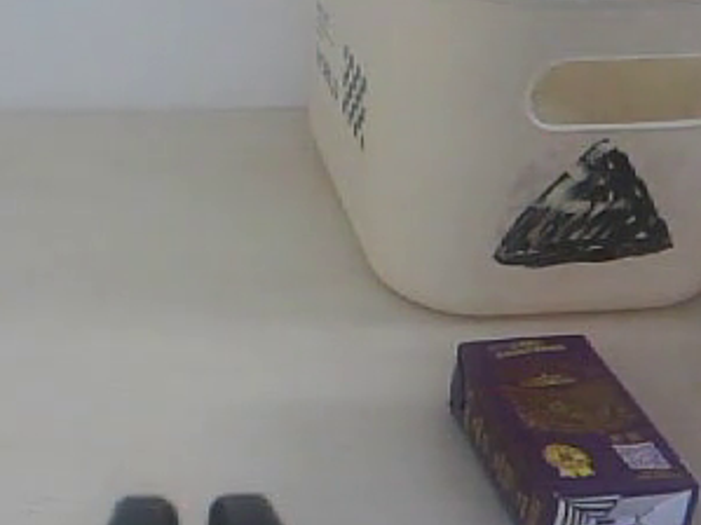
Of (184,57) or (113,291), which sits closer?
(113,291)

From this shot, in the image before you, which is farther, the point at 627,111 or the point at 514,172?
the point at 627,111

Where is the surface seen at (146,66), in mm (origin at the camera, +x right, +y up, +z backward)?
(-116, 112, -656)

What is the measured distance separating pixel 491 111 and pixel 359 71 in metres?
0.08

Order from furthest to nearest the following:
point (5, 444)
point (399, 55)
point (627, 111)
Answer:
point (627, 111), point (399, 55), point (5, 444)

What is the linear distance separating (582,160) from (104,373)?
0.20 metres

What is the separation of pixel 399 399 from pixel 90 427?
120 millimetres

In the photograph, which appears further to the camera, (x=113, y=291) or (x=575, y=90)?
(x=575, y=90)

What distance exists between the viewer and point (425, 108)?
0.46 metres

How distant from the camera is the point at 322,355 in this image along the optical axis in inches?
18.64

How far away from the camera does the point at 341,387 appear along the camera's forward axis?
45.4cm

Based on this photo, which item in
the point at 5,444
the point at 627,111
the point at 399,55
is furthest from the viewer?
the point at 627,111

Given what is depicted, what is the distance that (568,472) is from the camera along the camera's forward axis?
1.216 ft

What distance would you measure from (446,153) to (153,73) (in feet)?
0.84

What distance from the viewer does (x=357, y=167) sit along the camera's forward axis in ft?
1.74

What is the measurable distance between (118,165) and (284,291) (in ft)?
0.48

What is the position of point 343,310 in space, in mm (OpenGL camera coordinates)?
(-3, -21, -504)

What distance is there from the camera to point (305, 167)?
24.42 inches

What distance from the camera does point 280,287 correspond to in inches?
20.27

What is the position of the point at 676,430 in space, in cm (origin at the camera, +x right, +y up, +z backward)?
(12.1, -6.3, -45.2)

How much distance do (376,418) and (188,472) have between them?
7.8 centimetres

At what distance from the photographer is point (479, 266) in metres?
0.49

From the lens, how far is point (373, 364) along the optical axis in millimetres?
470
